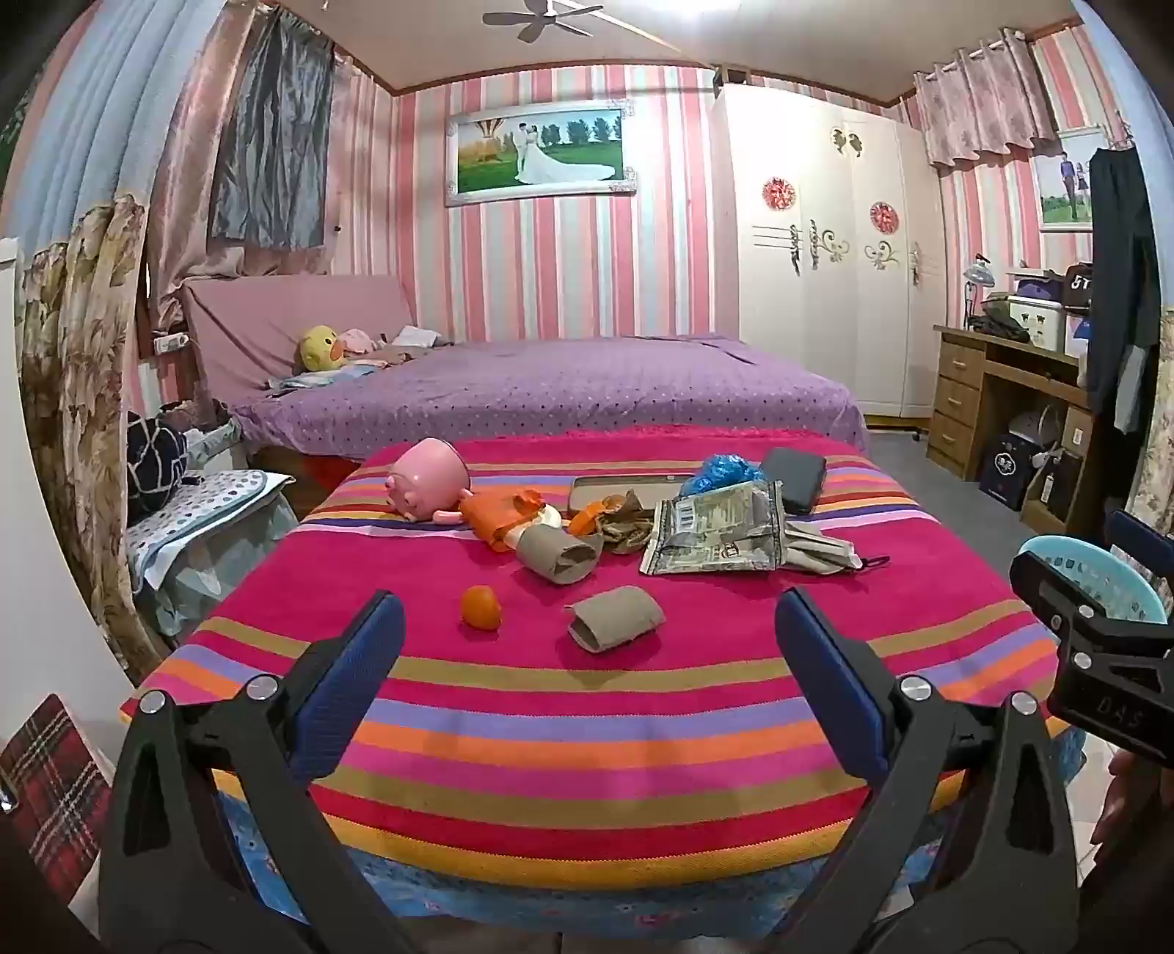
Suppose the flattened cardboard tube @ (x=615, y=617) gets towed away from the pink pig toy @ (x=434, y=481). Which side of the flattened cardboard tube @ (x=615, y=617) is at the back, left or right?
left

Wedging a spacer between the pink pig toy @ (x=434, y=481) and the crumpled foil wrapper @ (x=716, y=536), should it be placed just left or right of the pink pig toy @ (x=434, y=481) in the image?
right

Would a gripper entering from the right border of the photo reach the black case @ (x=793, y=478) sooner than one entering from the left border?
yes

